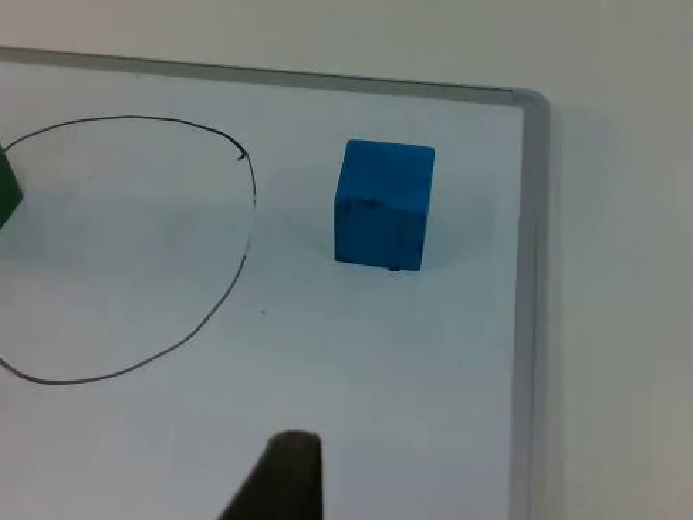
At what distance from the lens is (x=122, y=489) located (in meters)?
0.405

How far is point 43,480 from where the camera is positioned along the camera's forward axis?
41.0cm

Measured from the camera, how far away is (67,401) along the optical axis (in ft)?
1.435

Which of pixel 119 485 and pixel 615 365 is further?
pixel 615 365

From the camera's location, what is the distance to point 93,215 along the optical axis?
1.713 ft

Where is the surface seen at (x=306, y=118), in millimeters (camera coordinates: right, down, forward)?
(-27, -94, 577)

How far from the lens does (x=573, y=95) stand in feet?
1.950

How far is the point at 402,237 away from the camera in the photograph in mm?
467

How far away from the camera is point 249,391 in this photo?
0.438 metres

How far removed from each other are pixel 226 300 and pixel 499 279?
152 millimetres

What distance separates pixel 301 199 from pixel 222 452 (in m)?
0.174

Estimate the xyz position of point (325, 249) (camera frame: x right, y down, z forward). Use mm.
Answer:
(-12, -6, 500)

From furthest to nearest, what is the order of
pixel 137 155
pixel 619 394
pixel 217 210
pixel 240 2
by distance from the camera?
pixel 240 2 → pixel 137 155 → pixel 217 210 → pixel 619 394

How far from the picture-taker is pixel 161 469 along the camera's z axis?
411 mm

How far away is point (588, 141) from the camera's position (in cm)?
56.3

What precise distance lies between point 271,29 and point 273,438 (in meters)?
0.349

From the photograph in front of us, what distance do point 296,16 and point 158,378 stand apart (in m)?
0.334

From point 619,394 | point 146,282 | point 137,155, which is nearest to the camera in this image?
point 619,394

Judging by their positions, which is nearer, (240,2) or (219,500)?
(219,500)

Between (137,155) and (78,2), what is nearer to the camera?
(137,155)

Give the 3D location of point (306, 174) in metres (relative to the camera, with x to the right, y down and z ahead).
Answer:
(-0.025, -0.054, 0.541)

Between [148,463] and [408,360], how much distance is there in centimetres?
13.8

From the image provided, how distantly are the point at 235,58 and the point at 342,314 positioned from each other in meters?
0.250
